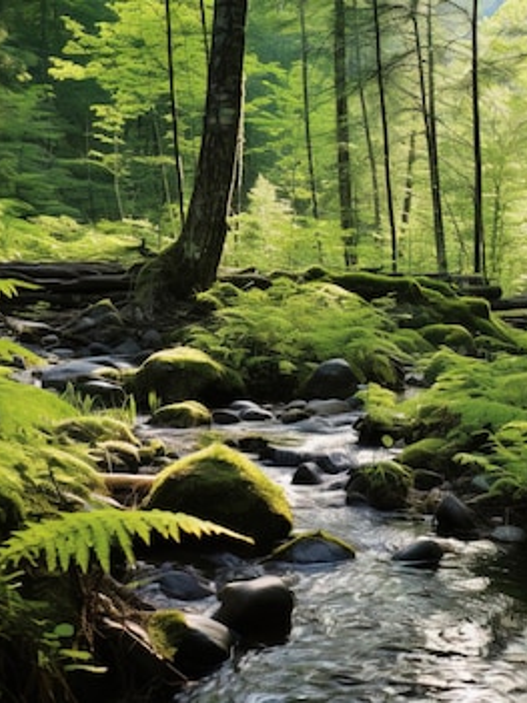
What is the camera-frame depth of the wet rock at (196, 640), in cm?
304.9
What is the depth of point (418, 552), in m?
4.547
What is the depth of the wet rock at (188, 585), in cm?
378.9
